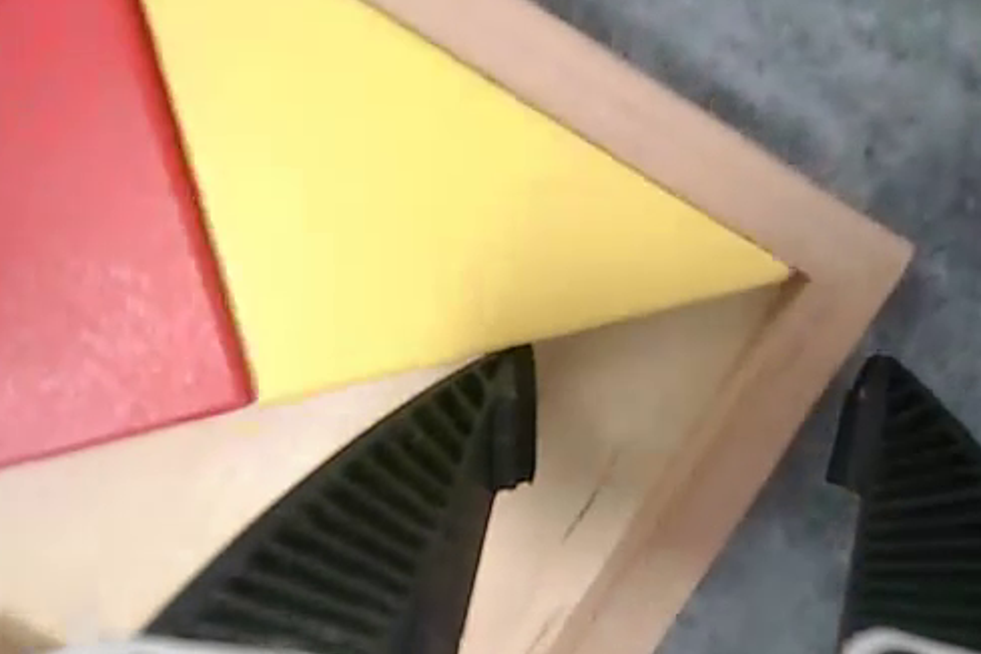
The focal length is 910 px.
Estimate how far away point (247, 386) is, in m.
0.118
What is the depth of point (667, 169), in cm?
11.3
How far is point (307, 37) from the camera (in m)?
0.111
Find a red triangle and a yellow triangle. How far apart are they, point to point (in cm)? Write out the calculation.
Red triangle: pixel (83, 313), depth ≈ 11.6 cm
Yellow triangle: pixel (404, 219), depth ≈ 11.5 cm
Difference in the image plane ≈ 4.2 cm
Depth difference = 11.6 − 11.5 = 0.1 cm
Straight-line distance = √(difference in the image plane² + depth difference²) = √(4.2² + 0.1²) = 4.2 cm
